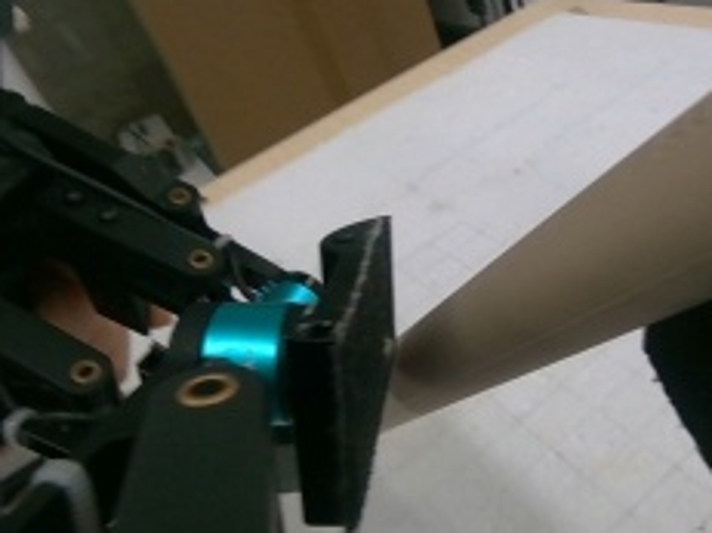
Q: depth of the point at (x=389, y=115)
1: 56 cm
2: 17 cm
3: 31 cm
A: 1: 56 cm
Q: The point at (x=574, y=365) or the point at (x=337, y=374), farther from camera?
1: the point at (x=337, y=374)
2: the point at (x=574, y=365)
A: 2: the point at (x=574, y=365)
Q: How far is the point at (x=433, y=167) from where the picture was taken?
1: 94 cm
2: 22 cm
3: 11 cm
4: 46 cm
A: 4: 46 cm
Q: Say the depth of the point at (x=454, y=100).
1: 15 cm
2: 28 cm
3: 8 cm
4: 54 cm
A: 4: 54 cm
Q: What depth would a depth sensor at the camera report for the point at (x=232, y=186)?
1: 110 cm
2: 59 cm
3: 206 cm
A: 2: 59 cm
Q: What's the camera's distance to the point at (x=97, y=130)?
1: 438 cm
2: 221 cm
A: 2: 221 cm
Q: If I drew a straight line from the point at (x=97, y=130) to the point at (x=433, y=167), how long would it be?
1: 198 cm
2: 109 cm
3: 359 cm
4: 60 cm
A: 1: 198 cm
